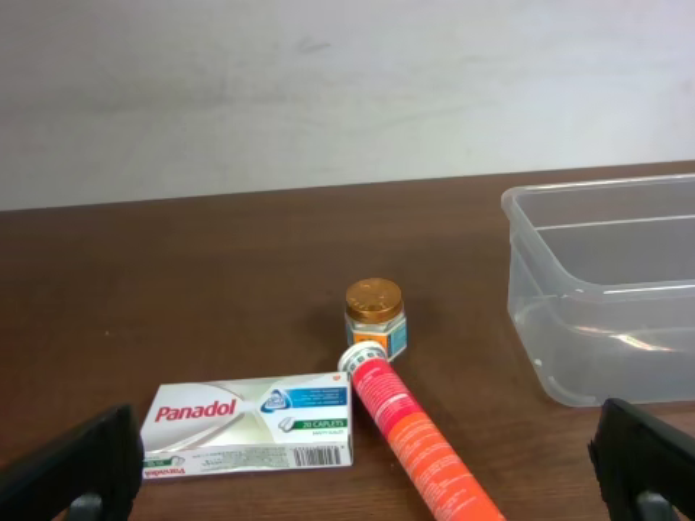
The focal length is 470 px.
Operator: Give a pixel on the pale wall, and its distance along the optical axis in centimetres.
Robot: (340, 87), 57 centimetres
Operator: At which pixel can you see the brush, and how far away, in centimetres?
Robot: I can't find the brush in this picture.
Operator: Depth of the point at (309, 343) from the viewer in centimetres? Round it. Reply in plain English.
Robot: The depth of the point at (309, 343) is 37 centimetres.
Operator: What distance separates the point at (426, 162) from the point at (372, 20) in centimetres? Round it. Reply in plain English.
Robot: The point at (372, 20) lies at a distance from the point at (426, 162) of about 18 centimetres.
